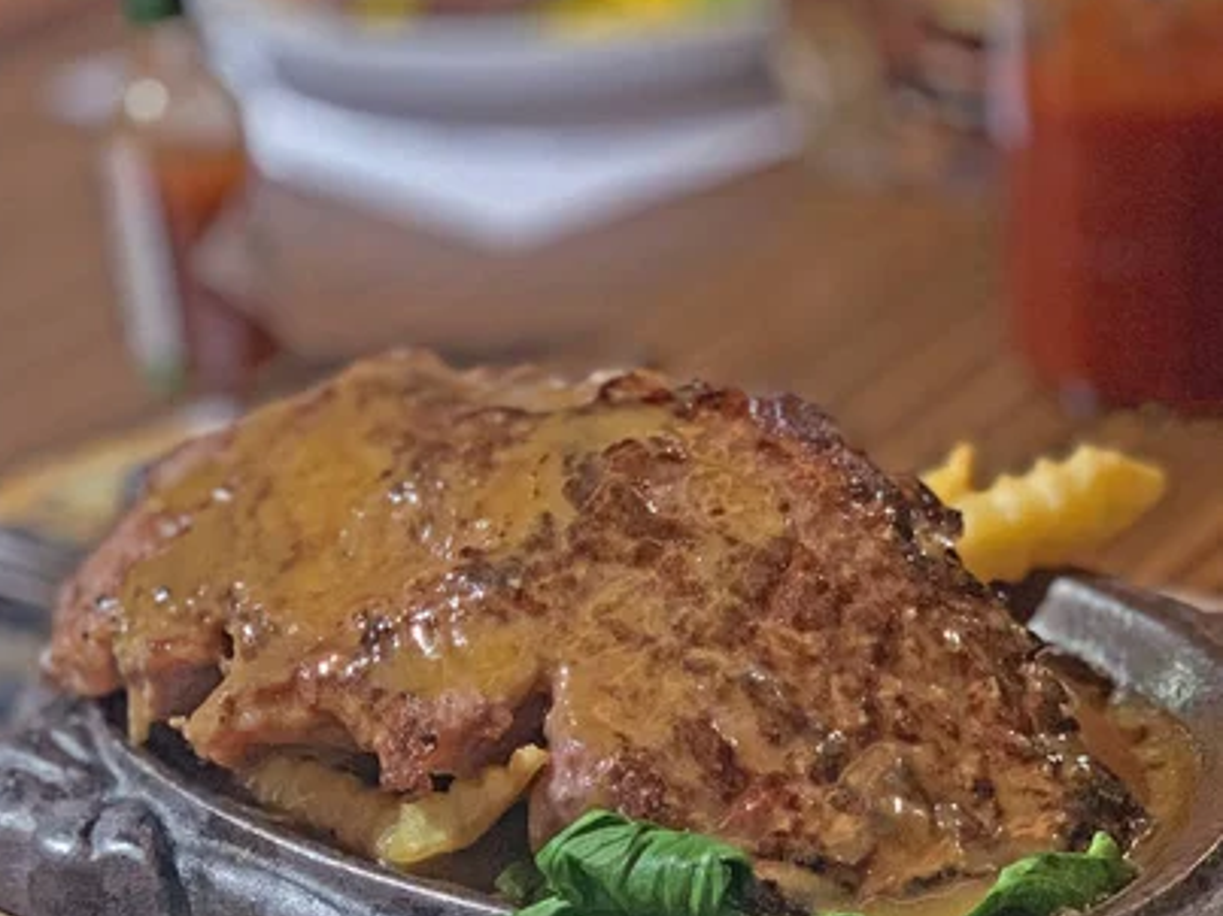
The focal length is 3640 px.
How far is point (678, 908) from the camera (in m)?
0.602
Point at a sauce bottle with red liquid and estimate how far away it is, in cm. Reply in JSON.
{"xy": [168, 150], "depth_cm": 95.3}
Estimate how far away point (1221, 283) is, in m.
0.903
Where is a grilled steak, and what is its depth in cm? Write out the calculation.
Pixel: (596, 620)
Endpoints: (122, 529), (1124, 793)
Size in pixels = √((1124 - 122)² + (793 - 529)²) = 1036 px
Physical size ≈ 18.1 cm
Depth = focal length × physical size / size in pixels = 3640 × 18.1 / 1036 = 63.6 cm
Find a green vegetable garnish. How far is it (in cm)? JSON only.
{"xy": [720, 908], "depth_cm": 60.2}
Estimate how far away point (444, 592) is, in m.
0.639
